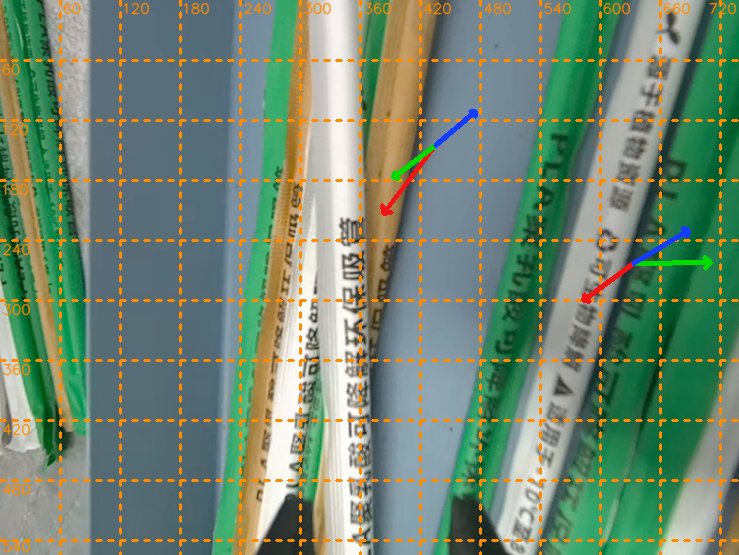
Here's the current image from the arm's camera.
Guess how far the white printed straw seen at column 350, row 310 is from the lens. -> 13.9 cm
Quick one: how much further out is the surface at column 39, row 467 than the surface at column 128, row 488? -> 10.7 cm
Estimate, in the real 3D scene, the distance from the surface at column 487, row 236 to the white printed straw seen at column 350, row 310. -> 3.6 cm
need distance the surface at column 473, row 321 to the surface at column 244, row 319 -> 7.0 cm
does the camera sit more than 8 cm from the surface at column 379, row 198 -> yes
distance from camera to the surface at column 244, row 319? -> 17.2 cm
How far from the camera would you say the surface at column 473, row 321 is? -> 13.7 cm
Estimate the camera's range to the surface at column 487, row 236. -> 13.0 cm
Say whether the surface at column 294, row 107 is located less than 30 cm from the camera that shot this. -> yes
